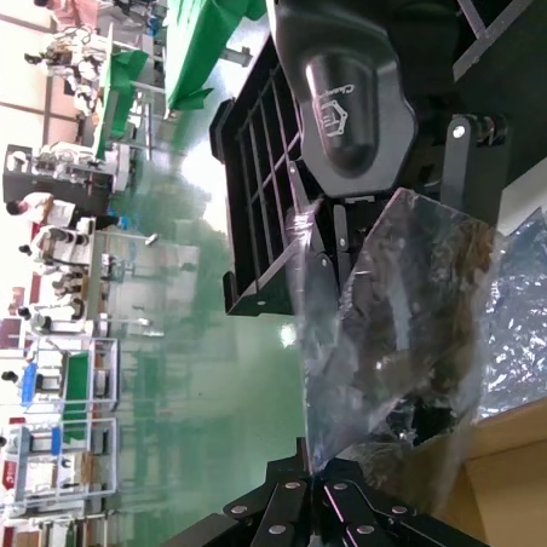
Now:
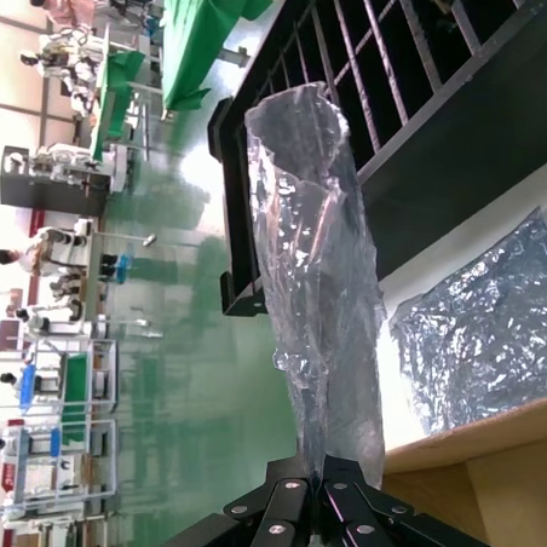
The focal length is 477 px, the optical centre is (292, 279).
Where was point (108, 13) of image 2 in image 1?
[111, 13]
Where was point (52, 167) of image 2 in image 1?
[55, 166]
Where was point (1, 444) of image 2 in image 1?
[2, 442]
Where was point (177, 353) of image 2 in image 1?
[178, 353]
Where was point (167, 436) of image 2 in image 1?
[168, 435]
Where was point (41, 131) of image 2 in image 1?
[45, 130]
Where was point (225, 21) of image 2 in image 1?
[228, 20]
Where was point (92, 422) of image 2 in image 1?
[93, 421]
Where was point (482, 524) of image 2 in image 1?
[480, 524]
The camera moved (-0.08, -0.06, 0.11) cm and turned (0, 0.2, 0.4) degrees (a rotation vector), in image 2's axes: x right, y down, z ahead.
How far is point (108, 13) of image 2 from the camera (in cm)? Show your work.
In image 1: (111, 13)
Lens distortion: small
Corrected for the turn = (111, 13) rotated by (0, -0.2, -0.4) degrees = (107, 14)
Disparity in x = 107 - 108 = -1 px, too small to triangulate
Depth by eye ≈ 547.2 cm
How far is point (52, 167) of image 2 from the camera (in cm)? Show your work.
In image 1: (55, 166)
Lens distortion: small
Corrected for the turn = (55, 166) rotated by (0, -0.2, -0.4) degrees = (52, 167)
Disparity in x = 52 - 52 = 0 px, too small to triangulate
Depth by eye ≈ 654.7 cm
